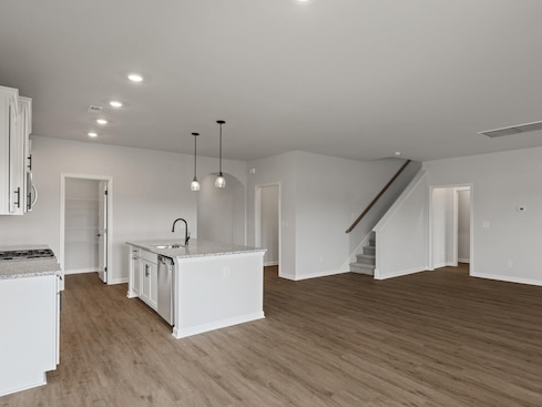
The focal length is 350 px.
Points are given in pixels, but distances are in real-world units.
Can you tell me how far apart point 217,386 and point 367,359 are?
1.33m

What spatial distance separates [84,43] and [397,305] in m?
4.64

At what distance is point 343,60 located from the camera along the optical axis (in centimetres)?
278

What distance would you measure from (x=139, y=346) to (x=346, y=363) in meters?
2.03

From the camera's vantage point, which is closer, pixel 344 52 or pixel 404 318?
pixel 344 52

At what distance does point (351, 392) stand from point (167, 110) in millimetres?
3550

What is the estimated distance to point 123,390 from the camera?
2.63 m

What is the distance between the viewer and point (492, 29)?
7.30 ft

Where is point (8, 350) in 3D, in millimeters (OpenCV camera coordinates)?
(-1911, 1084, 2667)

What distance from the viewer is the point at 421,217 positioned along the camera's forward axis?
7.77m

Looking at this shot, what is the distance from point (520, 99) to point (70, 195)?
313 inches

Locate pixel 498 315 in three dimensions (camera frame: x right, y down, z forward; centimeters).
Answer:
(295, 145, 422)

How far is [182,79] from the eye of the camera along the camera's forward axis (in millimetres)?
3294

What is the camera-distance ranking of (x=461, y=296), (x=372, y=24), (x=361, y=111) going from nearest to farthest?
(x=372, y=24)
(x=361, y=111)
(x=461, y=296)

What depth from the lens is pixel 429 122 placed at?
14.8 feet

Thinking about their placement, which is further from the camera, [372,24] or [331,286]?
[331,286]

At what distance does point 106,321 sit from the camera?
431cm

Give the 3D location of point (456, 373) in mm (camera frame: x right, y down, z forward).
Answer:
(1533, 1403, 2707)

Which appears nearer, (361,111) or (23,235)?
(361,111)

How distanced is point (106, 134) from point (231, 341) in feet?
12.9

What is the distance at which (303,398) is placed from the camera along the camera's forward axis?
241cm

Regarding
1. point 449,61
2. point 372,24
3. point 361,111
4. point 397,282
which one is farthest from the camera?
point 397,282

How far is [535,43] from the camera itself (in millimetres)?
2396
